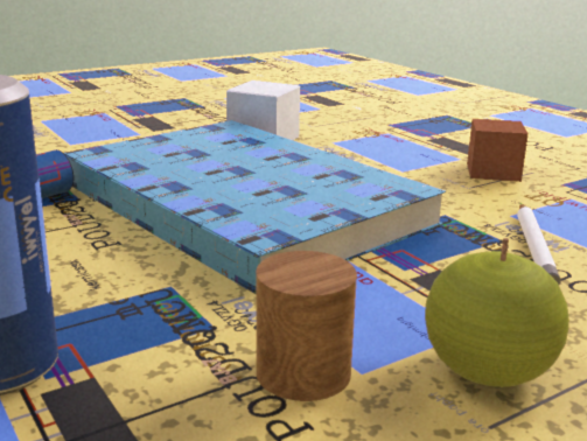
- The cube at pixel (266, 107) is how far from the camera? (Unit: centimetres) Format: JSON
- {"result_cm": 65.7}
- The pen at pixel (537, 242) is how far from the camera? (Unit: centimetres) Format: JSON
- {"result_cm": 46.3}
- The point at (258, 295) is how far from the camera? (Unit: centimetres) Format: JSON
- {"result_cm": 31.8}
- The point at (56, 174) is how far from the camera? (Unit: centimetres) Format: JSON
- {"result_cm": 53.4}
- The point at (360, 176) is how far from the camera? (Unit: centimetres) Format: JSON
- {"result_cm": 53.0}
- The point at (357, 198) is how far from the camera? (Unit: centimetres) Format: JSON
- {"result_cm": 48.7}
- how far the pen at pixel (537, 242) from the point at (538, 231)
(Unit: centimetres) Format: JSON
- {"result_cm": 1.8}
